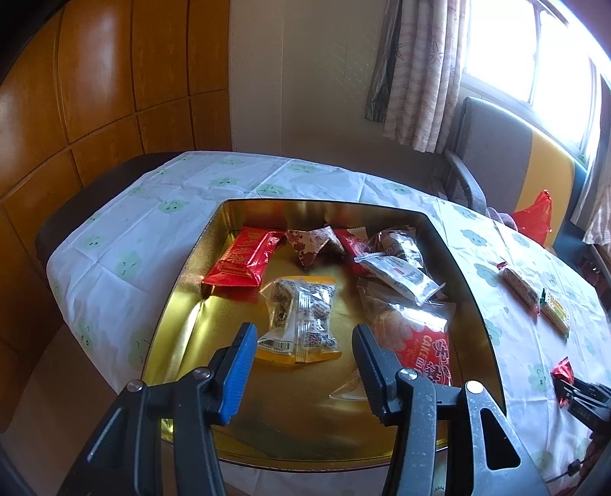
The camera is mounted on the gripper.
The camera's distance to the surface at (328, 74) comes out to 1.01 m.
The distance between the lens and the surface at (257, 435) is 0.15 m.
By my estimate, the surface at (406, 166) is 1.22 m from the camera.
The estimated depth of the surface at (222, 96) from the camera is 1.24 m.
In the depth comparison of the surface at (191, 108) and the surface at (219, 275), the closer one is the surface at (219, 275).
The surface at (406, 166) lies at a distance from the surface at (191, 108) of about 1.35 m.
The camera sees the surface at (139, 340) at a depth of 0.20 m.
